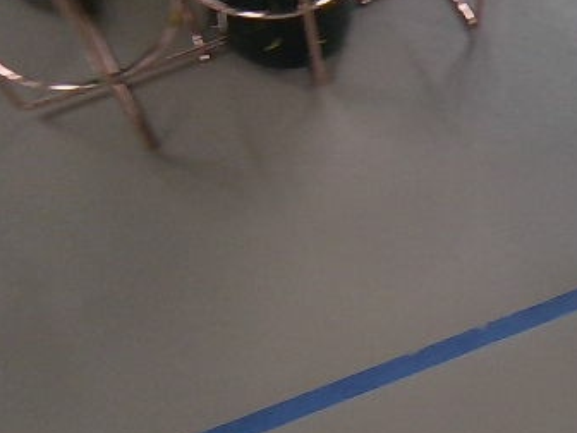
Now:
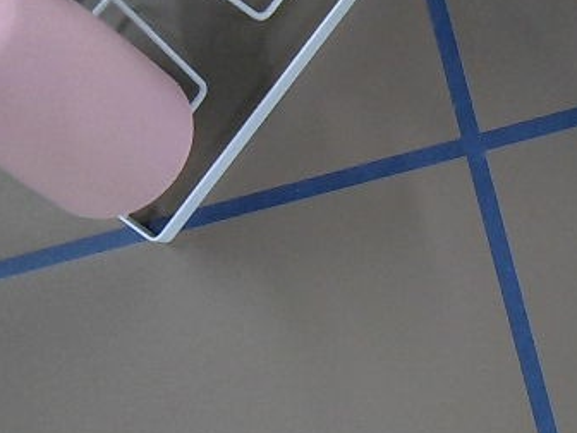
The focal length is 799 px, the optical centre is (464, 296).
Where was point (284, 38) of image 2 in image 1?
out of view
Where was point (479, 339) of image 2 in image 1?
out of view
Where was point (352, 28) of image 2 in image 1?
out of view
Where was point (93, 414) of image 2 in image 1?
out of view
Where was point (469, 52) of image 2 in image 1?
out of view
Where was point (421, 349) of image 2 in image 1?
out of view
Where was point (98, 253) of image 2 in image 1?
out of view
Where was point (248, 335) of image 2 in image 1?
out of view
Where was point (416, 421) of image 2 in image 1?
out of view
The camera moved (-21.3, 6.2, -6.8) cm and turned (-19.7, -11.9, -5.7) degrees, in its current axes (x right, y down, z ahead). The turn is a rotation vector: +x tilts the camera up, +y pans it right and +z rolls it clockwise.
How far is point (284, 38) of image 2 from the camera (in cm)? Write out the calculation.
Match in image 1: out of view, so can't triangulate
Depth: about 42.1 cm
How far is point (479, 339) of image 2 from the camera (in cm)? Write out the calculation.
Match in image 1: out of view, so can't triangulate
Depth: about 41.2 cm
